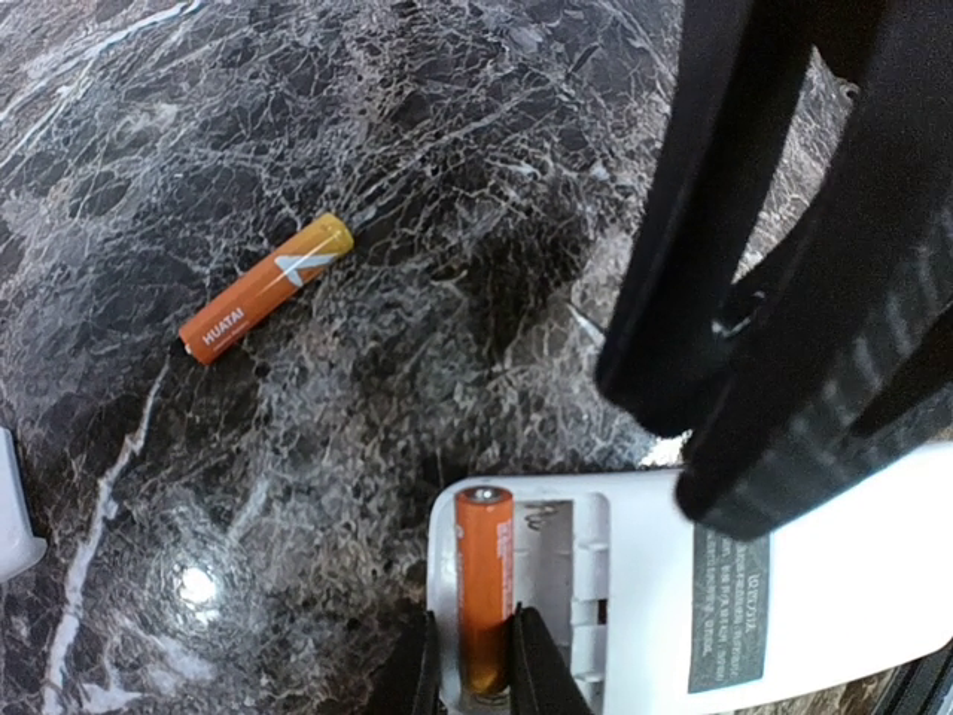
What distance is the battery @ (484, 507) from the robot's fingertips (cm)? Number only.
3

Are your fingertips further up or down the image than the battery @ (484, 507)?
down

